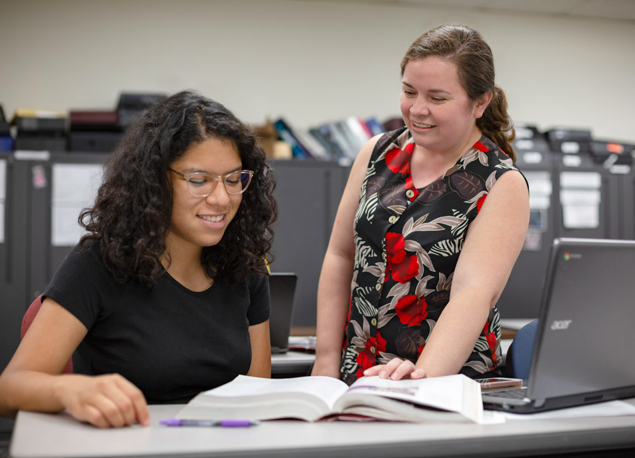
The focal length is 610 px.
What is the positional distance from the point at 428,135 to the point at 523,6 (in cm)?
357

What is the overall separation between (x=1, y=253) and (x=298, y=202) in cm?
152

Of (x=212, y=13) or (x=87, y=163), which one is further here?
(x=212, y=13)

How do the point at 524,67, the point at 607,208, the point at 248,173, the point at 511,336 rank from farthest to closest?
the point at 524,67
the point at 607,208
the point at 511,336
the point at 248,173

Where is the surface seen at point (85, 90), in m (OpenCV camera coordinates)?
(-1.45, -0.87, 3.83)

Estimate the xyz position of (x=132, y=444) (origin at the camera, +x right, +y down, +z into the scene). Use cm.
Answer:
(-24, 27, 78)

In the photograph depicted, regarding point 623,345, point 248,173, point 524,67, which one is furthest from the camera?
point 524,67

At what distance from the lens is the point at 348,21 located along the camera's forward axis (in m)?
4.24

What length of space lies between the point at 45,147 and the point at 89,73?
2.85 ft

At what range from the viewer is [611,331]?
1.02 meters

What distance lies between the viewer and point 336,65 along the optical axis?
4.22 metres

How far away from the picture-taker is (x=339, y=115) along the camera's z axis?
13.8 ft

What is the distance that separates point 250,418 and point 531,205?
3078 mm

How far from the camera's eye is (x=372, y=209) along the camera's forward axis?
1428 millimetres

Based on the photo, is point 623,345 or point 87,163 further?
point 87,163

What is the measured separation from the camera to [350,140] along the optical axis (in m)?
3.61

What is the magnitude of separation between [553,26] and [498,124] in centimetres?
362

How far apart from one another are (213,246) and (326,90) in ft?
9.95

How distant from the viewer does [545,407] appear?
103cm

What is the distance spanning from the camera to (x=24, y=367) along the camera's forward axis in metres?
0.98

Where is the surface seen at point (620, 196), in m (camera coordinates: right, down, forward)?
(1.91, -0.21, 3.85)

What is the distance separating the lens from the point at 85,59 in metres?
3.83

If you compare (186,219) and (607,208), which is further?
(607,208)
